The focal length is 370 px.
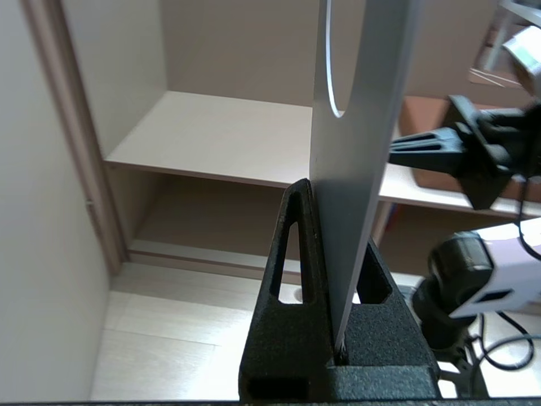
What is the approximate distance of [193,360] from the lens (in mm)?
1007

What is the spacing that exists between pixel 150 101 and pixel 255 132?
1.177 feet

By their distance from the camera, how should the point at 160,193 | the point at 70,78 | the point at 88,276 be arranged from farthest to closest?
the point at 160,193
the point at 88,276
the point at 70,78

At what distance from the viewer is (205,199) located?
1.434 metres

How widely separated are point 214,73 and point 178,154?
0.324 m

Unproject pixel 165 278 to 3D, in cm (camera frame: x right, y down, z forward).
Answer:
(-34.9, 25.0, 121.9)

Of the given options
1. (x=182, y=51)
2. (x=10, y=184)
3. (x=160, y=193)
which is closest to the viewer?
(x=10, y=184)

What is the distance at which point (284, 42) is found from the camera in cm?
110.9

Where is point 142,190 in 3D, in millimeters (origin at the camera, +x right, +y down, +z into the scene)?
(-451, -44, 1300)

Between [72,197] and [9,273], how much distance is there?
0.326 meters

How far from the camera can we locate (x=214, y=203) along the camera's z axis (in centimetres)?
142.2

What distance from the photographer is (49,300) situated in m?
0.720

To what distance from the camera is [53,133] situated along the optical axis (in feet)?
2.606

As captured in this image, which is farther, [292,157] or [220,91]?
[220,91]

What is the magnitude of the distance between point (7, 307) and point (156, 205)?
834 millimetres

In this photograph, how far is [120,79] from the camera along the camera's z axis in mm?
993

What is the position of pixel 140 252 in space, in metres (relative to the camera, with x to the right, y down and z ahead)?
(-0.444, 0.169, 1.257)

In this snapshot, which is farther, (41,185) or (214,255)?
(214,255)

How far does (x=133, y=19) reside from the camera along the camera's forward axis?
0.995m

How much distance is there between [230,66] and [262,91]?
0.422ft

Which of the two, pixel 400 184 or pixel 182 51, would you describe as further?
pixel 182 51

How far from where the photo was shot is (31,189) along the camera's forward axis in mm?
685

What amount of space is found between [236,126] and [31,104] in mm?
586
